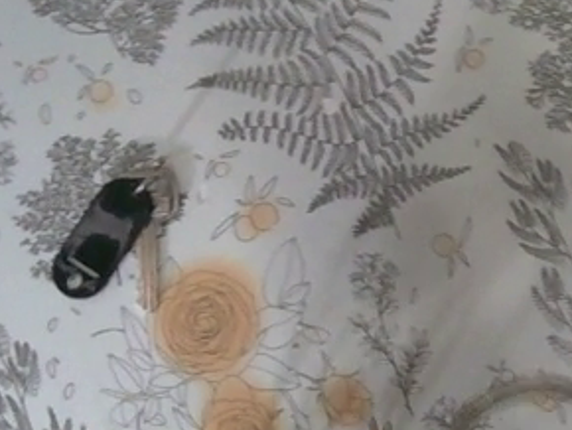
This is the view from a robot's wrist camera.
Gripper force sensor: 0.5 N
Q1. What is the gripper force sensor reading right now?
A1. The gripper force sensor reads 0.5 N.

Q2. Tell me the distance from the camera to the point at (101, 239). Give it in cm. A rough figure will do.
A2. About 29 cm

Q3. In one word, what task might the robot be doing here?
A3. Grasping

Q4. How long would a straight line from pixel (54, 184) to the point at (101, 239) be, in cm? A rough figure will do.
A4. About 3 cm

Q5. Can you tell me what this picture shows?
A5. A key with a dark plastic tag lies on a pale surface patterned with grey ferns and orange flowers.

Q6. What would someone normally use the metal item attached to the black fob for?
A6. Opening a lock

